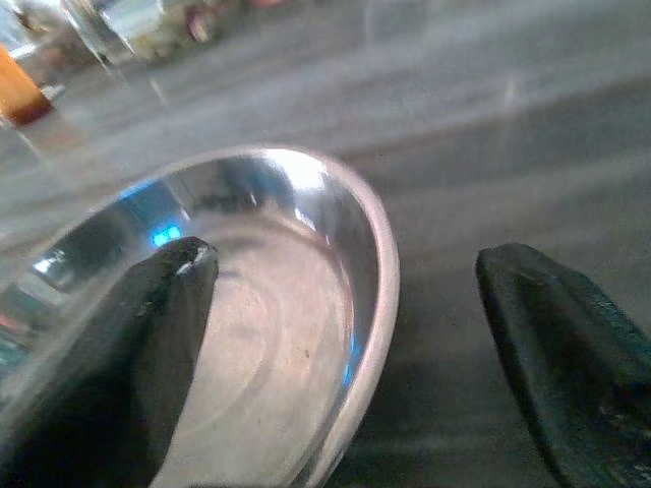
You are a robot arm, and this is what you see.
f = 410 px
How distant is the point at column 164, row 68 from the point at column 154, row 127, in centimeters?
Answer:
about 12.4 centimeters
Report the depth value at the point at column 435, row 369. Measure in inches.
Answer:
about 4.0 inches
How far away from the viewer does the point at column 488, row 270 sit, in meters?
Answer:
about 0.085 meters
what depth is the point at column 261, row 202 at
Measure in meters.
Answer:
about 0.170 meters
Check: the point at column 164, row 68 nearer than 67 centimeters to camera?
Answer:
yep
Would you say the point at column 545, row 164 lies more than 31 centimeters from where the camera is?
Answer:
nope
